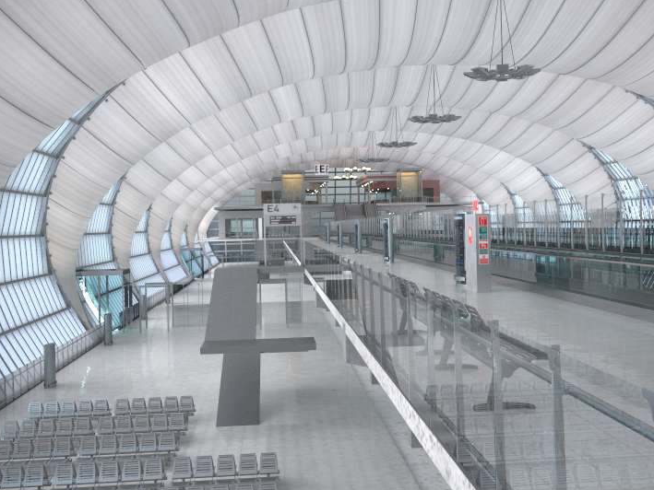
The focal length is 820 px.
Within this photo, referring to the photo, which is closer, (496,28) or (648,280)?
(648,280)

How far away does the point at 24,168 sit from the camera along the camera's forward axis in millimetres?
40391

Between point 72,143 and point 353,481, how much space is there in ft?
98.0

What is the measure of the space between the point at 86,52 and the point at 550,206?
16913 millimetres

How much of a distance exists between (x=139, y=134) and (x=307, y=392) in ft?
70.2

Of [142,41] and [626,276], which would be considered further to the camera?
[142,41]

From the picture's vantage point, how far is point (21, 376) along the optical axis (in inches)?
1361

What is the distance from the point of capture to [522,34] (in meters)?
46.9

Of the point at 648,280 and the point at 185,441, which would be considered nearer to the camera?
the point at 648,280

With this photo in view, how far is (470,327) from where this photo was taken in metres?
4.98

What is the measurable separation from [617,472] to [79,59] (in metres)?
28.6

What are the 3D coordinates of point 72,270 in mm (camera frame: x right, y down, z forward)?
(-15170, 1498, 49552)

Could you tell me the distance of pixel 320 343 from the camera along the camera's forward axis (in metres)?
46.3

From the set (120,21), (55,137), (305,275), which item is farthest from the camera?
(55,137)

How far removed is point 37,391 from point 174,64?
60.9 feet

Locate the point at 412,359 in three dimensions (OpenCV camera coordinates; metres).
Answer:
(0.75, 1.00, 7.16)

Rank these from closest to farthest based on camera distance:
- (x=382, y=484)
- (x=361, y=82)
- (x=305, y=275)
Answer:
(x=382, y=484), (x=305, y=275), (x=361, y=82)

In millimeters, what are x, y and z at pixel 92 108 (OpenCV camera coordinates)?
(-12379, -7256, 43606)

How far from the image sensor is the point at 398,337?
7942mm

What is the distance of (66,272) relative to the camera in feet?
160

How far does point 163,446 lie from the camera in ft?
78.2

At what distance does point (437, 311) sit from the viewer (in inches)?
236

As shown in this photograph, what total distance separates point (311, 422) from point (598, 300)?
15033mm
